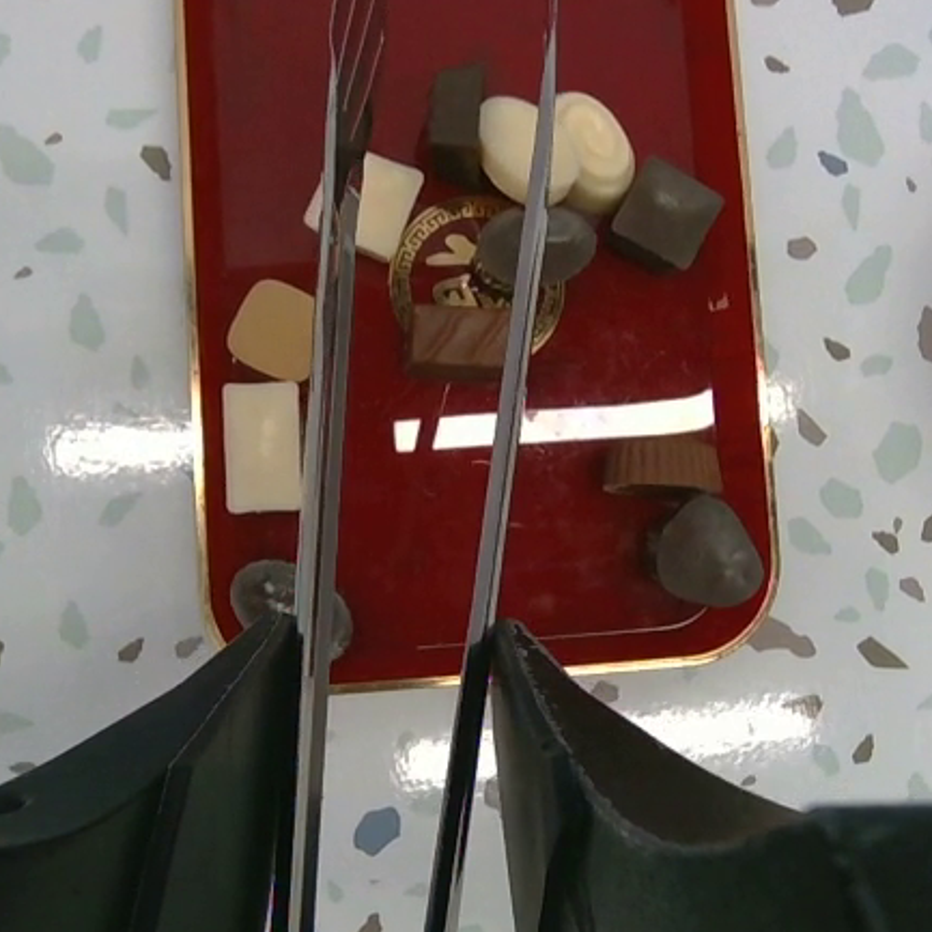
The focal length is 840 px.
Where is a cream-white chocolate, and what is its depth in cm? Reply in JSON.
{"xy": [506, 119], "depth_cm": 24.6}
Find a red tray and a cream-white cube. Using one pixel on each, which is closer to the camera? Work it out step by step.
Red tray: pixel (646, 35), depth ~ 27.1 cm
Cream-white cube: pixel (259, 412), depth ~ 23.4 cm
Depths: 23.4 < 27.1
Closer: cream-white cube
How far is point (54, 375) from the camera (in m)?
0.248
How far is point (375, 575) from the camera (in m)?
0.253
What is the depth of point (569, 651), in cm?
25.2
